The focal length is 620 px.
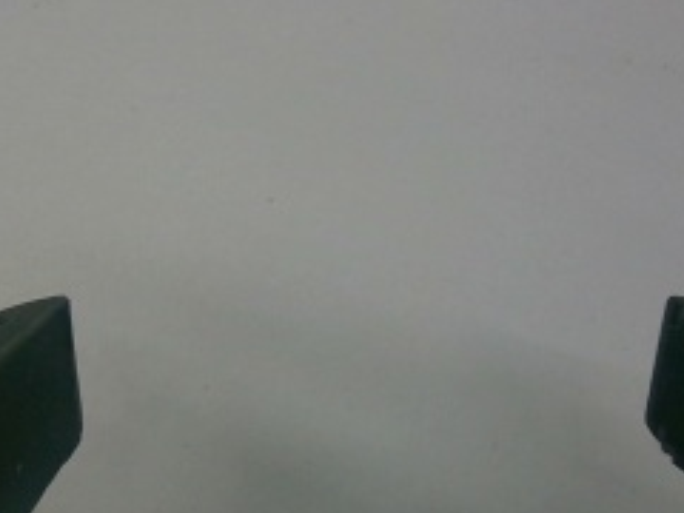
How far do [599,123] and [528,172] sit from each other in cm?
3.5

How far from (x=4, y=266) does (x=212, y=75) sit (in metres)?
0.09

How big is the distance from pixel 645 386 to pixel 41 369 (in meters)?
0.13

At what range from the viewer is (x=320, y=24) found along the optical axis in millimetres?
226

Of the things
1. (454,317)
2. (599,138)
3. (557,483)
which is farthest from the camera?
(599,138)

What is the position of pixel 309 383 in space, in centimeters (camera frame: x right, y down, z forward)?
(-0.7, 2.8, 13.7)

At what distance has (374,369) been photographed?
0.14 metres

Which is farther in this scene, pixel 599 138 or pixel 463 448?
pixel 599 138

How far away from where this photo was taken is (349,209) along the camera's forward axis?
170 mm

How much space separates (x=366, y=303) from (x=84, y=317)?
0.07 metres

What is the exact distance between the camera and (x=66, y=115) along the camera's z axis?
7.37 inches

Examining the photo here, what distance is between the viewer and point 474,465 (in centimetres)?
12.8

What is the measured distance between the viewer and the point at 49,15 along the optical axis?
22.1cm

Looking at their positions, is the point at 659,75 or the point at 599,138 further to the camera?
the point at 659,75

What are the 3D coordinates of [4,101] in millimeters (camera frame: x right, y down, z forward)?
(-106, -49, 190)

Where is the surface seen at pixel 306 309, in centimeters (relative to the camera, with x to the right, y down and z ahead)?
(-0.9, 1.3, 14.9)

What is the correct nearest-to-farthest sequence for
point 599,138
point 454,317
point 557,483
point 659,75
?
1. point 557,483
2. point 454,317
3. point 599,138
4. point 659,75

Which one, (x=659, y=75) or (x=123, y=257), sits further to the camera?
(x=659, y=75)

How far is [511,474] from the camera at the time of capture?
127 millimetres

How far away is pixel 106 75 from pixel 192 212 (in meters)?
0.07

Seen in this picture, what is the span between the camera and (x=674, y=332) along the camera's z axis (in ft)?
0.29

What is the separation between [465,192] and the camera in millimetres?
177

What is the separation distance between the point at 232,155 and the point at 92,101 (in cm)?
5.2
